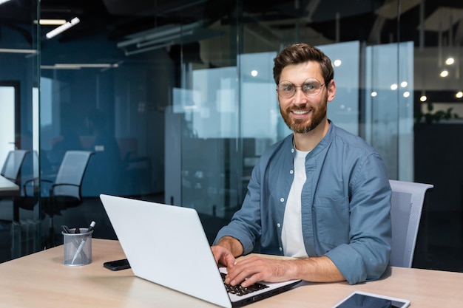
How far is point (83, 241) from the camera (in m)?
1.754
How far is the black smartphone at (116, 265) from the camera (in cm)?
171.6
